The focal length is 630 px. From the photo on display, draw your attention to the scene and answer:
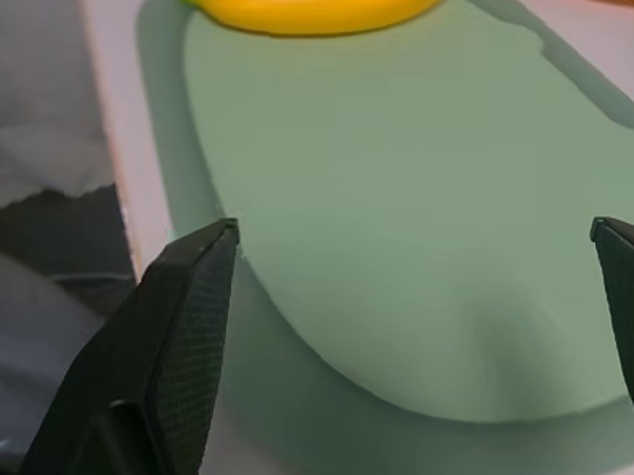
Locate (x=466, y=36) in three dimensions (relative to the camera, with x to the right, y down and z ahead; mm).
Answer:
(80, -108, 327)

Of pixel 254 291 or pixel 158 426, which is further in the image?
pixel 254 291

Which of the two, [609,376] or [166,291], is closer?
[166,291]

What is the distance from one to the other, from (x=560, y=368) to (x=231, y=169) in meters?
0.140

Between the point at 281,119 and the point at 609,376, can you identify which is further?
the point at 281,119

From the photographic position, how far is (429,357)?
0.195 meters

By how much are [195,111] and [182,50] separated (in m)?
0.052

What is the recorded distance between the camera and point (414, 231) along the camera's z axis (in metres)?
0.229

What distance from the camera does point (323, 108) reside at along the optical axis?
0.915ft

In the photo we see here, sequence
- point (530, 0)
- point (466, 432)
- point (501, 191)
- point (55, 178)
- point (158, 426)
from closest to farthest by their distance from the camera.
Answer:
point (158, 426) < point (466, 432) < point (501, 191) < point (530, 0) < point (55, 178)

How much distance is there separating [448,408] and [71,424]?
0.126 meters

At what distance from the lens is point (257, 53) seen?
1.006 feet

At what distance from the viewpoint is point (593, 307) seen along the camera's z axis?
208 mm

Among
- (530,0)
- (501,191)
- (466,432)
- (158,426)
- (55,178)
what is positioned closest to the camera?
(158,426)

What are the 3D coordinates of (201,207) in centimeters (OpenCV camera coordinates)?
(-4.2, -1.1, 23.6)

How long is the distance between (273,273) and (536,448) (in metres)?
0.098

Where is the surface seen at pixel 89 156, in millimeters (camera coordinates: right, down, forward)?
(-532, -192, 1515)

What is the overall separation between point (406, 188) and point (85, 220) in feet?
4.484

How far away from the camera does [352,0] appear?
308 mm

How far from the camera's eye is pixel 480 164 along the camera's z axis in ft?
0.841

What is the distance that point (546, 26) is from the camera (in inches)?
13.43

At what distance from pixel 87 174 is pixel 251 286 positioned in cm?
144.1

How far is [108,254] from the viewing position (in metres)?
1.426
